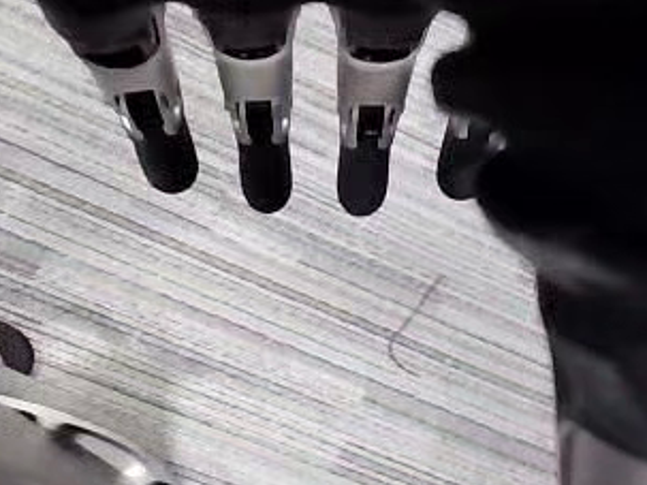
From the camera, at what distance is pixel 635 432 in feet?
0.234

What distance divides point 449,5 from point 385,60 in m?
0.079

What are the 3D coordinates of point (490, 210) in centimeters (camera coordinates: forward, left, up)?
(7.6, -1.9, 0.3)

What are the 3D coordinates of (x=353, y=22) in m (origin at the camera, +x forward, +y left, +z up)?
(0.132, -0.006, 0.041)

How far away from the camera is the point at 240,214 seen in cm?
62.3

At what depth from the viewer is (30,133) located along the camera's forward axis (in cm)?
60.5

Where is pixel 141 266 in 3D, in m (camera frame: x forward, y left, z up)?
(0.587, 0.162, -0.022)

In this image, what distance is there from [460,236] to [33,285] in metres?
0.402

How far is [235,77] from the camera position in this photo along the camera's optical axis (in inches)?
6.19

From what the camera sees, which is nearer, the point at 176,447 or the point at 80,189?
the point at 176,447

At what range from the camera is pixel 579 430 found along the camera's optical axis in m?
0.078

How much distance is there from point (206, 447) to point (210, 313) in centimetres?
12.1

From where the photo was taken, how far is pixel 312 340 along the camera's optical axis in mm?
596

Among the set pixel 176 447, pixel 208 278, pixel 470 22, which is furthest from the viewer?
pixel 208 278

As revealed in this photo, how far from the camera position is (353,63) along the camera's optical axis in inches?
6.02

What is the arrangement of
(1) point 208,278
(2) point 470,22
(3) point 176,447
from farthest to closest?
(1) point 208,278
(3) point 176,447
(2) point 470,22

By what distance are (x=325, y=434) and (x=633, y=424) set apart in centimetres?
52.1

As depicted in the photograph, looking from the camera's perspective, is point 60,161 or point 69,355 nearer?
point 69,355

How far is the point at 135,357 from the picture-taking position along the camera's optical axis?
55.9cm

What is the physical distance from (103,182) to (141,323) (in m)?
0.133

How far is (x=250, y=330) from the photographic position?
1.930ft

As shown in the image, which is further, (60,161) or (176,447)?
(60,161)

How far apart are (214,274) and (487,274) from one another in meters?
0.272
